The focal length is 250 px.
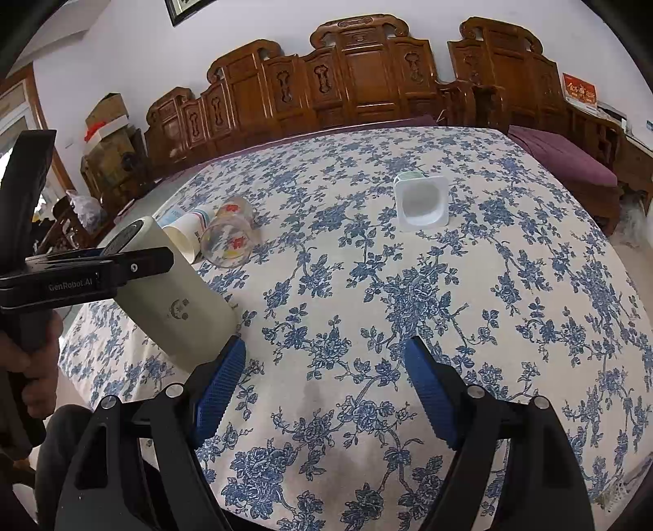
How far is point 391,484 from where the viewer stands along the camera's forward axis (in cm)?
11.6

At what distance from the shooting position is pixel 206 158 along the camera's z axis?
4.794 ft

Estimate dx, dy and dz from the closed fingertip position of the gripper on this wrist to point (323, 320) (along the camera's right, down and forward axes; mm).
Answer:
(-3, 4, 93)

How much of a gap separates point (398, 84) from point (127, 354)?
1.44m

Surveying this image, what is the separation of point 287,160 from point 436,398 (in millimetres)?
600

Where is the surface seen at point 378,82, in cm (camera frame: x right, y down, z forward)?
(27.2, -98.4, 98.1)

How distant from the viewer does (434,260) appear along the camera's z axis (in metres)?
0.24

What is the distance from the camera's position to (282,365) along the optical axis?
0.654ft

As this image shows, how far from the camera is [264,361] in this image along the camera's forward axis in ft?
0.68

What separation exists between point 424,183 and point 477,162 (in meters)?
0.25

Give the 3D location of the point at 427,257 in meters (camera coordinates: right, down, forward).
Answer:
(0.105, -0.018, 0.245)

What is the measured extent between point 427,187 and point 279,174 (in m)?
0.36

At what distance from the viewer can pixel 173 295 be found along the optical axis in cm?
17.1

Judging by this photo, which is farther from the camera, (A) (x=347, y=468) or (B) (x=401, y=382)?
(B) (x=401, y=382)

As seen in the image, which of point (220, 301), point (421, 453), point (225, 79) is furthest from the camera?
point (225, 79)

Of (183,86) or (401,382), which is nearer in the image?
(401,382)

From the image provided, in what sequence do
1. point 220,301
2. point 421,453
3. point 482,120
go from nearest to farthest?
point 421,453
point 220,301
point 482,120

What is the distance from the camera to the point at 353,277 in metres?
0.25

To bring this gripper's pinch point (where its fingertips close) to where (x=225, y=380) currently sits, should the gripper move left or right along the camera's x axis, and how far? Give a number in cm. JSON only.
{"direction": "left", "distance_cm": 4.2}

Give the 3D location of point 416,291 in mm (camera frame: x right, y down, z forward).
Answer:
(84, 15, 220)

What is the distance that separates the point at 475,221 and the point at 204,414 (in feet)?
1.05

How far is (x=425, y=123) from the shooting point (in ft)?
3.07

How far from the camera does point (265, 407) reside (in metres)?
0.17

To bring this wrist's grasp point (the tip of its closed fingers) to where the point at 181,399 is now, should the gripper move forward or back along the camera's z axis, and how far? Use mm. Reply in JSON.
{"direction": "back", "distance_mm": 62}

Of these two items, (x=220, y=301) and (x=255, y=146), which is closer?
(x=220, y=301)

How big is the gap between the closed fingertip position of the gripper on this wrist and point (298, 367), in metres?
0.08

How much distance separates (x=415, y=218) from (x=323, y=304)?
144 mm
